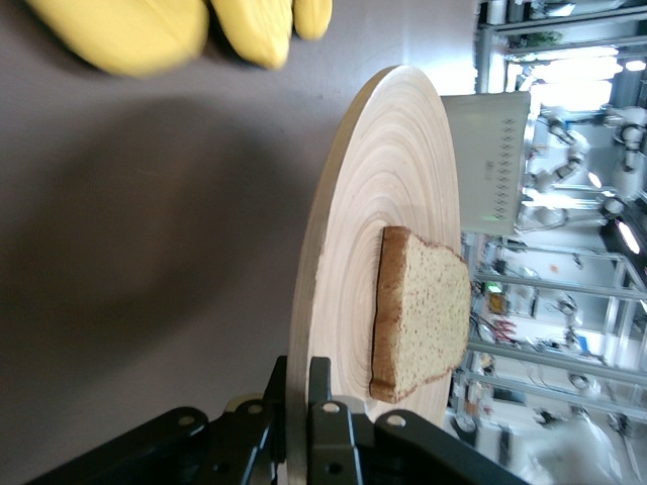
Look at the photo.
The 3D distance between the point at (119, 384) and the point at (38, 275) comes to 7cm.
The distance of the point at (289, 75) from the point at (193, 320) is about 18cm.
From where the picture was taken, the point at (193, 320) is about 22cm away.
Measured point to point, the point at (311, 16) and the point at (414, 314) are 21cm apart.
